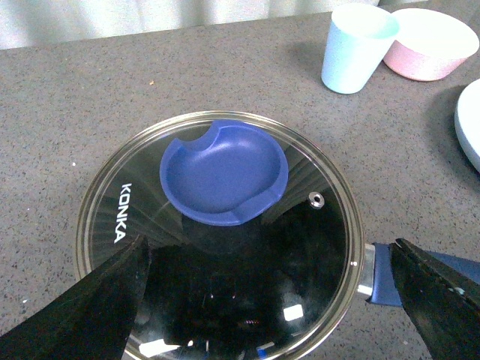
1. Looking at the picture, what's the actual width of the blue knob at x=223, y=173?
6.1 cm
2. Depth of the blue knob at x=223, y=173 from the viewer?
14.8 cm
